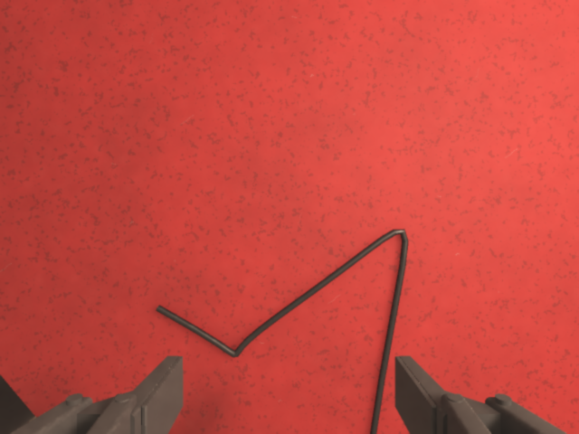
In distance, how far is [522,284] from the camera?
284 millimetres

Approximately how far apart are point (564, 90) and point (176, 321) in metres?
0.363

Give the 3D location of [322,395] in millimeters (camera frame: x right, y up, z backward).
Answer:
(27, -144, -282)

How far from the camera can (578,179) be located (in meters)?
0.284

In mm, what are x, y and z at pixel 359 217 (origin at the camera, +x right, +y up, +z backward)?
(57, 0, -281)

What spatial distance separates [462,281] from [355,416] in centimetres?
13.9

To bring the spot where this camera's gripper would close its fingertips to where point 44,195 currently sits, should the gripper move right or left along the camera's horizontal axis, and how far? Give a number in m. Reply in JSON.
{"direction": "left", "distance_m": 0.194}

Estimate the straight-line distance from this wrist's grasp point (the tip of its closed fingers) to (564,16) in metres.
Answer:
0.350

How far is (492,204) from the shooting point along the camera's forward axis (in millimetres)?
283

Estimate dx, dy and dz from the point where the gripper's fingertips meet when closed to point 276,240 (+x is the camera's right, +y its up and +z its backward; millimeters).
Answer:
(-10, 50, -132)

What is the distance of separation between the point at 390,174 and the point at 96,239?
24.1 cm

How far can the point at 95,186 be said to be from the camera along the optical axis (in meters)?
0.278

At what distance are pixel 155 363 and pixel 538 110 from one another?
0.371m

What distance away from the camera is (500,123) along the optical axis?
28.3cm

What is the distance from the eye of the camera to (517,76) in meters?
0.283

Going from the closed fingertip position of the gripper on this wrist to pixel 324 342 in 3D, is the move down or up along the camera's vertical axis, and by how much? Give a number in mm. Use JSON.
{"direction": "down", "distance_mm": 32}

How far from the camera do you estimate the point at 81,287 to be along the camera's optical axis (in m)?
0.278

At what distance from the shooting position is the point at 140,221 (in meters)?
0.278

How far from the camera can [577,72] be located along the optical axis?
283 millimetres

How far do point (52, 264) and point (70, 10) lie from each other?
202 millimetres

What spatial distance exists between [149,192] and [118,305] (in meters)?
0.094

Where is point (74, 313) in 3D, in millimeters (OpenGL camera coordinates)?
(-171, -77, -278)
